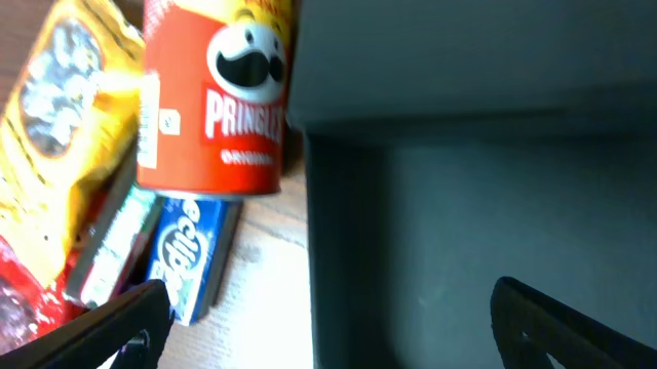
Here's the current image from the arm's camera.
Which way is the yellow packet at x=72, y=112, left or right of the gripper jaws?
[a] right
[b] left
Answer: [b]
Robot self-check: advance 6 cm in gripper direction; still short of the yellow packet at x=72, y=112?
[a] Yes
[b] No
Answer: [a]
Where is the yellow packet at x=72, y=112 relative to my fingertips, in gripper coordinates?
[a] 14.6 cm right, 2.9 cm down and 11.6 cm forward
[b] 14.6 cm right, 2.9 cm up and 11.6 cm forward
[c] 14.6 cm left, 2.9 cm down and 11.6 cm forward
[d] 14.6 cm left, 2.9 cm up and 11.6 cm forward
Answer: [d]
